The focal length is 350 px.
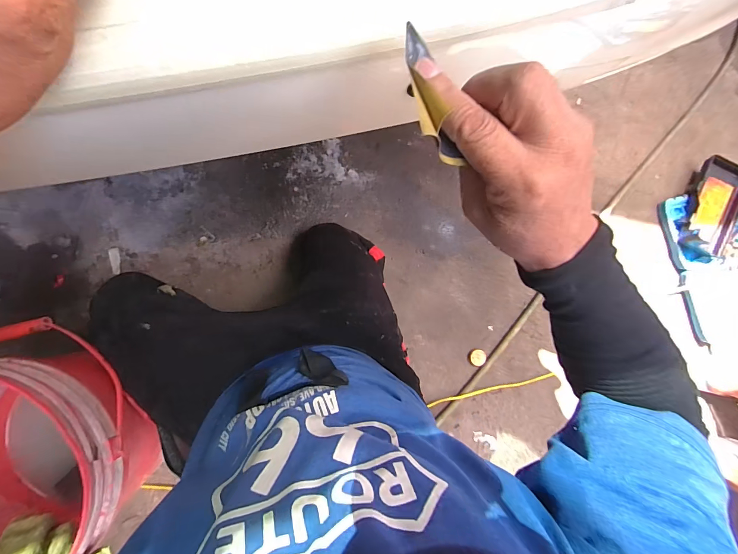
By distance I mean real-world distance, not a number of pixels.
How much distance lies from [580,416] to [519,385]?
0.64 meters

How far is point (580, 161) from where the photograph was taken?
0.598 ft

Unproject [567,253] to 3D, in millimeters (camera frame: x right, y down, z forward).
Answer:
(127, -15, 225)

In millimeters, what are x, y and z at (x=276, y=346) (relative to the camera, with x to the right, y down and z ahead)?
(-151, 113, 570)

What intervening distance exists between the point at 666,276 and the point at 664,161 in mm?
321

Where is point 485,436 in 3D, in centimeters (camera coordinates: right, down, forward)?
(28.7, 39.3, 87.0)

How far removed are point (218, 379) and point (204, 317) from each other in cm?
11.1

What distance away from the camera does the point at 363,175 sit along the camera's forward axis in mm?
861

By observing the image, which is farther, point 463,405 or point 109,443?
point 463,405

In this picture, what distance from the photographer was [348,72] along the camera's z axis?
321 mm

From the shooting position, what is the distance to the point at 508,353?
35.31 inches

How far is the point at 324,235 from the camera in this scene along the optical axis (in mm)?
739

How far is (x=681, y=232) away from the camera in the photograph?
0.96m

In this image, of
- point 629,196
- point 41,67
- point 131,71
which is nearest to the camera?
point 41,67

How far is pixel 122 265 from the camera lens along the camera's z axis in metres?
0.78

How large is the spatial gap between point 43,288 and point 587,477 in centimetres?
100.5

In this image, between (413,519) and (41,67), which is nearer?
(41,67)

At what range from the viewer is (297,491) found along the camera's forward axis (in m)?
0.23

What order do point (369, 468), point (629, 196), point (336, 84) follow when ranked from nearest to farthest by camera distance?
point (369, 468) < point (336, 84) < point (629, 196)

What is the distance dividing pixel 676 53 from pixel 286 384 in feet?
4.66

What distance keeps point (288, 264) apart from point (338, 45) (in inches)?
24.77

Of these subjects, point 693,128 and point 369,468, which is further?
point 693,128

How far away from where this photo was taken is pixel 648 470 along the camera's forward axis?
23.9cm
